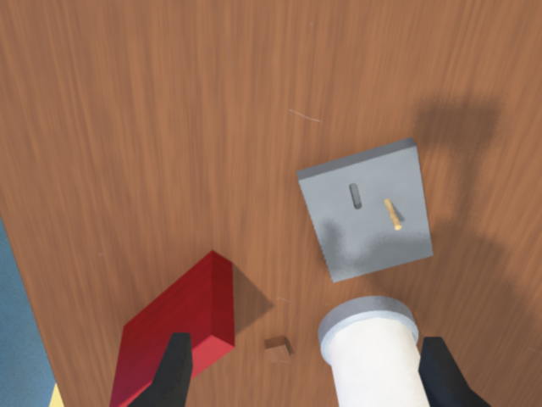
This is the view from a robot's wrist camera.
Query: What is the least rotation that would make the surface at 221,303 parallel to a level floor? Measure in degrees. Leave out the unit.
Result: 90
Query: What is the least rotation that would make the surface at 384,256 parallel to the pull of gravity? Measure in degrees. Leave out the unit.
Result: 90
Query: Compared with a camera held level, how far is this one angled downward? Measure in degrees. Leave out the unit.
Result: 52
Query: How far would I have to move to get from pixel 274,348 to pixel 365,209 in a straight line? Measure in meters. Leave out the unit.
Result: 0.173
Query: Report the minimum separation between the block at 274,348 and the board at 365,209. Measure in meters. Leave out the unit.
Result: 0.087
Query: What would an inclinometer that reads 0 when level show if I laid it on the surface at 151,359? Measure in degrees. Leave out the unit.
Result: 90
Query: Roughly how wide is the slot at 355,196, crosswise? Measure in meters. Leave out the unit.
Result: 0.006
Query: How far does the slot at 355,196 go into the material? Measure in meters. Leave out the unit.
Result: 0.006
